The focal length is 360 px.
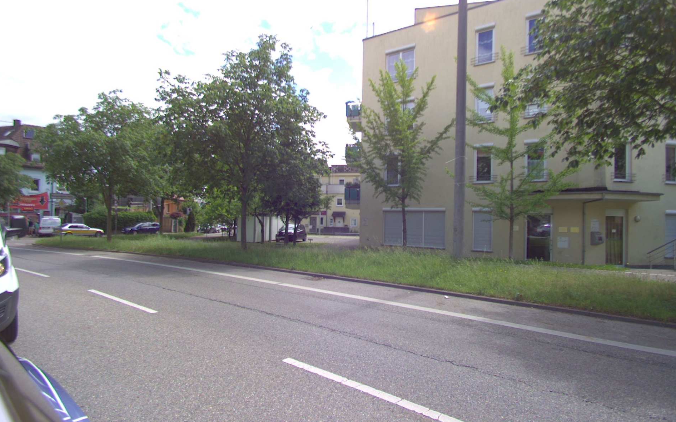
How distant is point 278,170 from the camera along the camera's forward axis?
13922mm

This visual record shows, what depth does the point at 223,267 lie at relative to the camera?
12.3 meters

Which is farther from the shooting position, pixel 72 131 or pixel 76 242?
pixel 76 242

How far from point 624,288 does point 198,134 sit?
505 inches

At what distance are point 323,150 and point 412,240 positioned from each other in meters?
7.81

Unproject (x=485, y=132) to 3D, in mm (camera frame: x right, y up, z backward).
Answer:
(7163, 3710, -17399)

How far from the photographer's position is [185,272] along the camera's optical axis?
10.8m

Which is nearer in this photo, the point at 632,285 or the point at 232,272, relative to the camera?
the point at 632,285

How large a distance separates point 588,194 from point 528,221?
112 inches

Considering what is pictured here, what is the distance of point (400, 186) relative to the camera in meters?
16.5

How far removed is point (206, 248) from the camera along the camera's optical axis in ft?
52.2

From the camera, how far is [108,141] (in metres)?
18.8

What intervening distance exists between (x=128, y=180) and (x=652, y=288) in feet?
74.3

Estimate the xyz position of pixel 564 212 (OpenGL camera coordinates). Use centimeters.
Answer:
(986, -5, -1563)

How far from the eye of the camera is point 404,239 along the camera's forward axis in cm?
1627

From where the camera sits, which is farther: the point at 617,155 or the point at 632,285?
the point at 617,155

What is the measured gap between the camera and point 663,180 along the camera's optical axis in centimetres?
1594

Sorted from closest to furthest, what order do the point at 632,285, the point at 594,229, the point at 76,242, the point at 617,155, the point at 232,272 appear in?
the point at 632,285 < the point at 617,155 < the point at 232,272 < the point at 594,229 < the point at 76,242

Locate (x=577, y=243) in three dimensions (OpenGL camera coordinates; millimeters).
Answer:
(10217, -1346, -15357)

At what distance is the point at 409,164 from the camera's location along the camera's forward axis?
14.8m

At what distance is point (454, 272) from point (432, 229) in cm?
1031

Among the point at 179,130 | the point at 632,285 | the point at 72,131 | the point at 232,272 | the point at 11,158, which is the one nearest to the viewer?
the point at 632,285

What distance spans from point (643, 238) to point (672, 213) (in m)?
1.83
